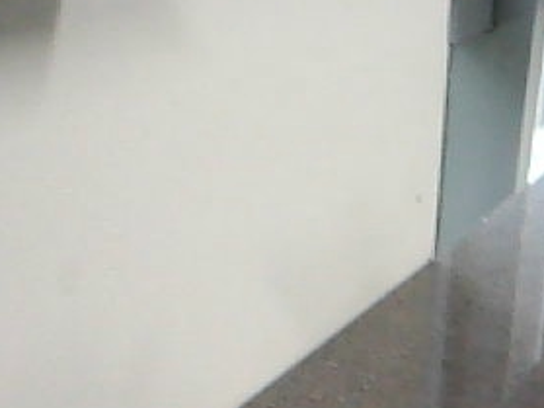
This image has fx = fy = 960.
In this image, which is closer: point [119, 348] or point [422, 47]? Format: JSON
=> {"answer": "point [119, 348]"}
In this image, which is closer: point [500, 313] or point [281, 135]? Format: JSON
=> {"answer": "point [281, 135]"}
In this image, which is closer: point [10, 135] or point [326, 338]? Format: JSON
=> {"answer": "point [10, 135]"}
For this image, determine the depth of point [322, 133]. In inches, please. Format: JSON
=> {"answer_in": 24.6}
